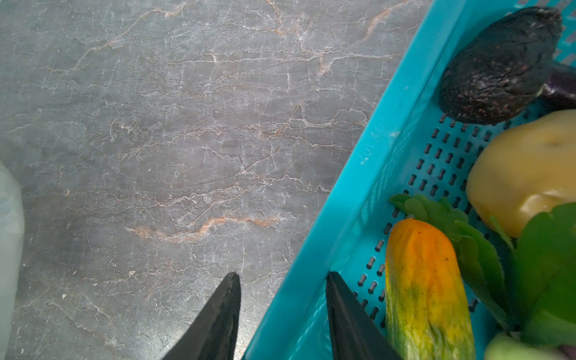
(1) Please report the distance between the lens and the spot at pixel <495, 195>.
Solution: I'd say 0.116 meters.
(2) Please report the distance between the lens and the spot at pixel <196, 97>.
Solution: I'd say 0.247 meters.
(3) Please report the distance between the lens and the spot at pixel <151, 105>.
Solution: I'd say 0.258 meters.
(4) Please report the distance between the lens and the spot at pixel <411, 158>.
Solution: I'd say 0.158 meters.
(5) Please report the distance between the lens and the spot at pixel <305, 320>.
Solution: I'd say 0.084 meters.
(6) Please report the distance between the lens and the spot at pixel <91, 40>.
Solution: I'd say 0.311 meters.
